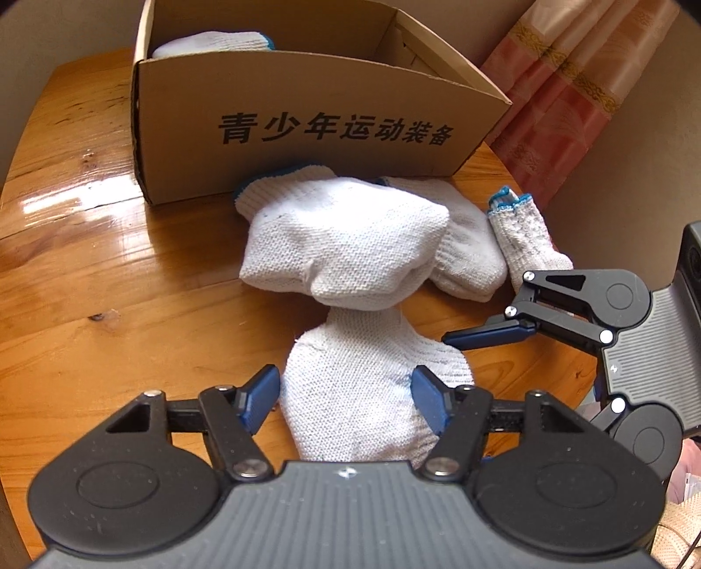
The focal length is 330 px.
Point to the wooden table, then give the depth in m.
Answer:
(88, 272), 0.154 m

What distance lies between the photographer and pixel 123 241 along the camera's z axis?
17.0 centimetres

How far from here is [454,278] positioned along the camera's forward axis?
22.5cm

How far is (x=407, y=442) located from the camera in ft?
0.467

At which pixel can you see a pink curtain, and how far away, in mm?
[569,88], 645 mm

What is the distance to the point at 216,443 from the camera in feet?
0.218

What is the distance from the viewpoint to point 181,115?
13.9 centimetres

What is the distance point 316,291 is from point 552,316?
0.132 metres

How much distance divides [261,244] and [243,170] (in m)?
0.082

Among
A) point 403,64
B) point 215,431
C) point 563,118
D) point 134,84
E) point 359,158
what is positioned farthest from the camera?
point 563,118

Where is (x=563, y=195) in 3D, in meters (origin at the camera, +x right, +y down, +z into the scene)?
(0.865, -0.399, 1.050)

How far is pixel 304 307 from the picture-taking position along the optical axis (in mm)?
198

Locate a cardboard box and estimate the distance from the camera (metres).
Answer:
(306, 131), 0.192 metres

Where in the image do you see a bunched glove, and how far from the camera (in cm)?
[350,244], 14.5 cm

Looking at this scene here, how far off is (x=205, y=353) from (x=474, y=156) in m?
0.376

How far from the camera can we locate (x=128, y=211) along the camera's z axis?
179 mm

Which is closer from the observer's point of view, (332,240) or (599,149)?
(332,240)

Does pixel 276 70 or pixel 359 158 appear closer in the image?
pixel 276 70

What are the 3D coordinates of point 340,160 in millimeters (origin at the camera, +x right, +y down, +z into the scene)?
(-5, -102, 232)

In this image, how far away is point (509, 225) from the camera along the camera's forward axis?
8.77 inches

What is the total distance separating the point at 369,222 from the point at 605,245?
1.295 meters
